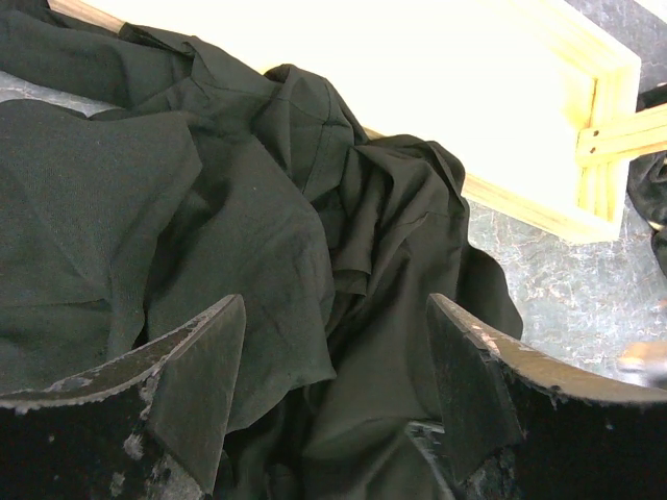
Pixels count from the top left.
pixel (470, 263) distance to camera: 37.4 centimetres
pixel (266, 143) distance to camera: 28.2 centimetres
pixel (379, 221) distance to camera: 31.3 centimetres
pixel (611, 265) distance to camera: 52.8 centimetres
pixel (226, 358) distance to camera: 12.2 centimetres
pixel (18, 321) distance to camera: 24.0 centimetres
